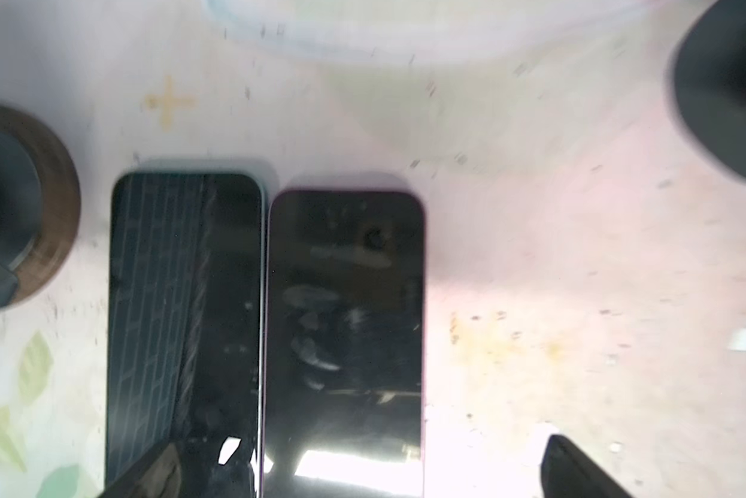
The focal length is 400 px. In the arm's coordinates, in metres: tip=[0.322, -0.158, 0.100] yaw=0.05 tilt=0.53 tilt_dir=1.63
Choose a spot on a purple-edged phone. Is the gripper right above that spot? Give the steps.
Purple-edged phone: at (343, 328)
Where the gripper would land: (354, 354)
Offset right in the image ≈ -0.005 m
Offset up in the image ≈ 0.011 m
Image right, in the arm's axes = (cos(yaw), sin(yaw)) = (cos(0.05), sin(0.05)) = (0.999, 0.050)
Image up, in the arm's axes = (-sin(yaw), cos(yaw)) = (-0.050, 0.999)
Move = offset right × image right + offset up × image up = -0.005 × (0.999, 0.050) + 0.011 × (-0.050, 0.999) = (-0.006, 0.011) m
New position = tip + move = (0.322, -0.158) + (-0.006, 0.011) = (0.316, -0.147) m
Length of the move = √((-0.006)² + 0.011²) = 0.013 m
Lined up (within 0.02 m)? 0.013 < 0.02, so yes
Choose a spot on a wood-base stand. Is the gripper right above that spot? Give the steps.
Wood-base stand: at (47, 214)
Where the gripper would land: (354, 354)
Offset right in the image ≈ -0.144 m
Offset up in the image ≈ 0.061 m
Image right, in the arm's axes = (cos(yaw), sin(yaw)) = (cos(0.05), sin(0.05)) = (0.999, 0.050)
Image up, in the arm's axes = (-sin(yaw), cos(yaw)) = (-0.050, 0.999)
Move = offset right × image right + offset up × image up = -0.144 × (0.999, 0.050) + 0.061 × (-0.050, 0.999) = (-0.147, 0.054) m
New position = tip + move = (0.322, -0.158) + (-0.147, 0.054) = (0.175, -0.104) m
Length of the move = √((-0.147)² + 0.054²) = 0.157 m
Lined up (within 0.02 m)? 0.157 ≥ 0.02, so no
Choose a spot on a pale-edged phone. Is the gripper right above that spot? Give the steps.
Pale-edged phone: at (182, 316)
Where the gripper would land: (354, 354)
Offset right in the image ≈ -0.079 m
Offset up in the image ≈ 0.017 m
Image right, in the arm's axes = (cos(yaw), sin(yaw)) = (cos(0.05), sin(0.05)) = (0.999, 0.050)
Image up, in the arm's axes = (-sin(yaw), cos(yaw)) = (-0.050, 0.999)
Move = offset right × image right + offset up × image up = -0.079 × (0.999, 0.050) + 0.017 × (-0.050, 0.999) = (-0.080, 0.013) m
New position = tip + move = (0.322, -0.158) + (-0.080, 0.013) = (0.242, -0.145) m
Length of the move = √((-0.080)² + 0.013²) = 0.081 m
Lined up (within 0.02 m)? 0.081 ≥ 0.02, so no
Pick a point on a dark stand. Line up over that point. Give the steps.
Dark stand: at (742, 97)
Where the gripper would land: (354, 354)
Offset right in the image ≈ 0.180 m
Offset up in the image ≈ 0.110 m
Image right, in the arm's axes = (cos(yaw), sin(yaw)) = (cos(0.05), sin(0.05)) = (0.999, 0.050)
Image up, in the arm's axes = (-sin(yaw), cos(yaw)) = (-0.050, 0.999)
Move = offset right × image right + offset up × image up = 0.180 × (0.999, 0.050) + 0.110 × (-0.050, 0.999) = (0.174, 0.119) m
New position = tip + move = (0.322, -0.158) + (0.174, 0.119) = (0.496, -0.039) m
Length of the move = √(0.174² + 0.119²) = 0.211 m
Lined up before the move (within 0.02 m)? 0.211 ≥ 0.02, so no
